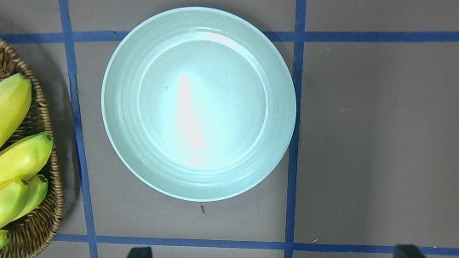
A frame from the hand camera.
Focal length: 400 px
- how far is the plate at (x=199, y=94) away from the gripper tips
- around 282 millimetres
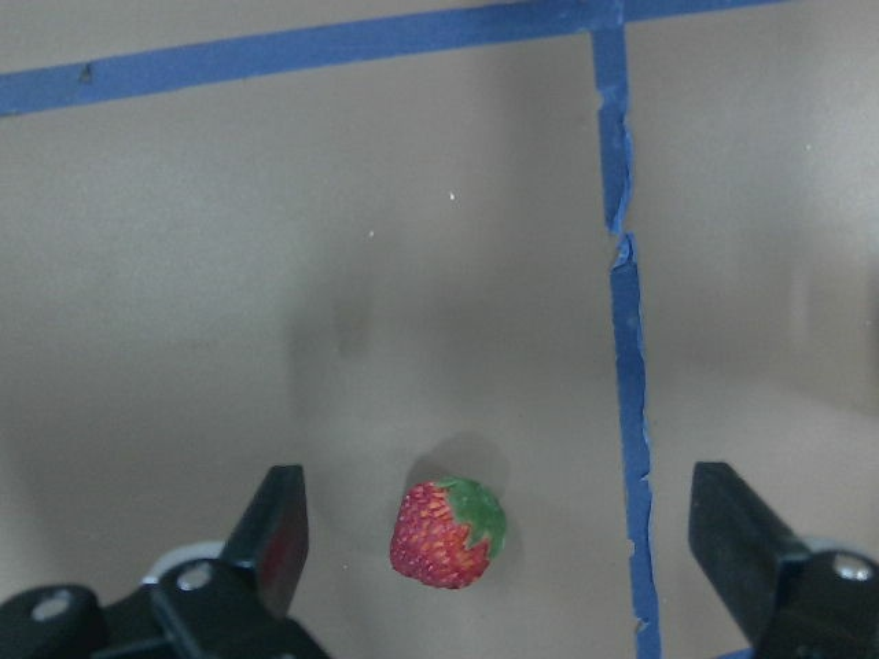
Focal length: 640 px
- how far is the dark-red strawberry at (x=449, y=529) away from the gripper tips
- around 33 millimetres
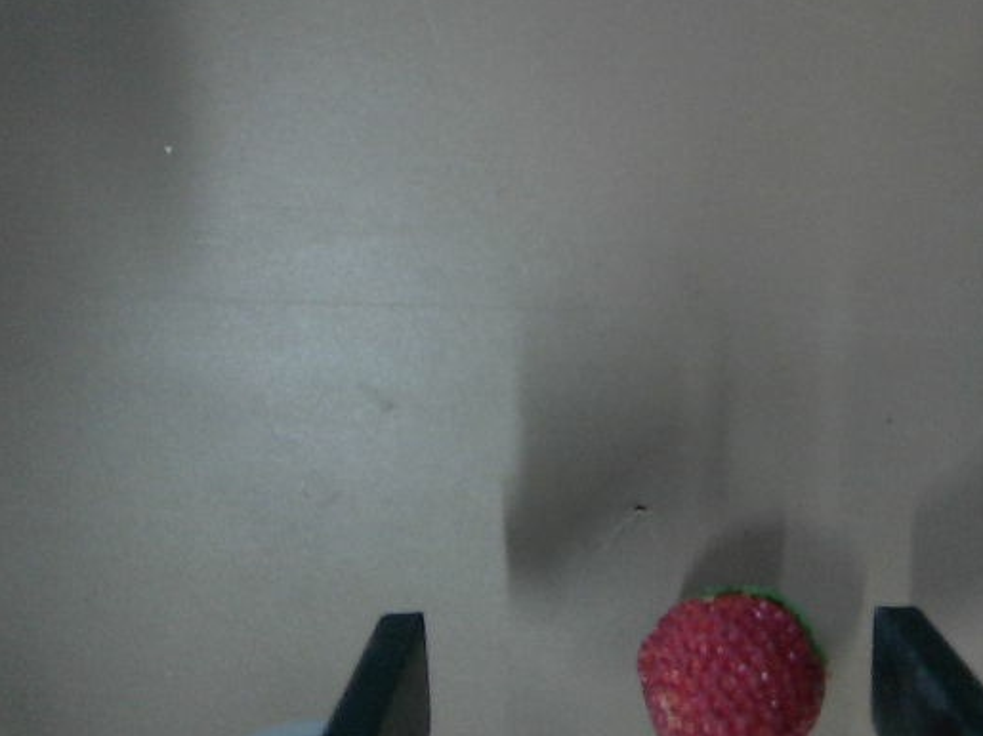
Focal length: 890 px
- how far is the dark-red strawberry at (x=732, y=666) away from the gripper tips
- around 22 millimetres
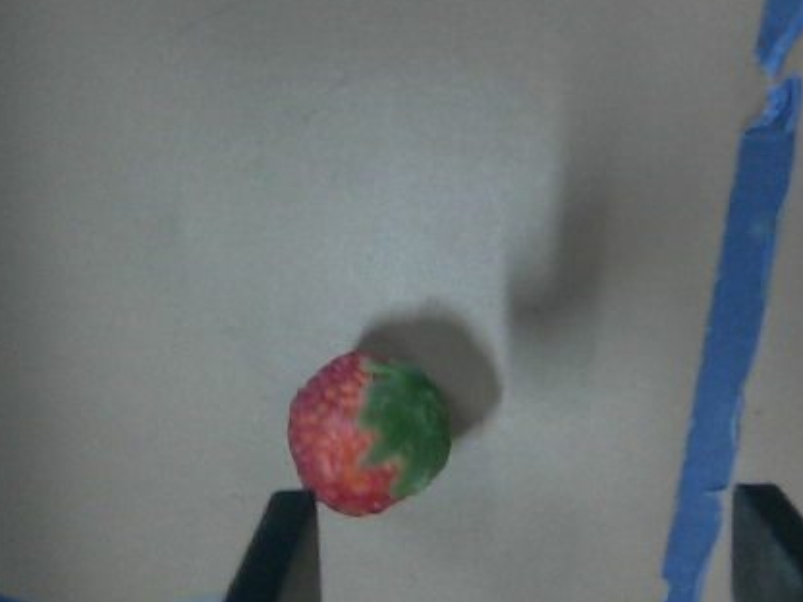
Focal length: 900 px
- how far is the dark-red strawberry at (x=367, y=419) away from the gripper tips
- around 35 millimetres
